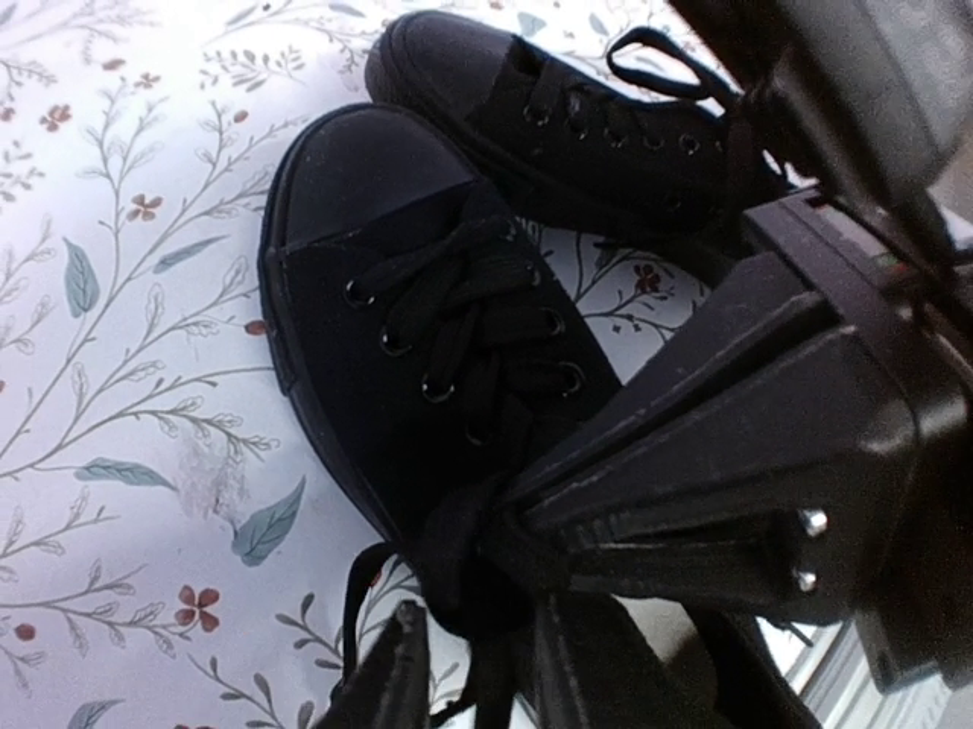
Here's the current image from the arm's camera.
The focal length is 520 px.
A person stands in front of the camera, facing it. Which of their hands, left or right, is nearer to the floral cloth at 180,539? right
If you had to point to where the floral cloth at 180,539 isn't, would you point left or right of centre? right
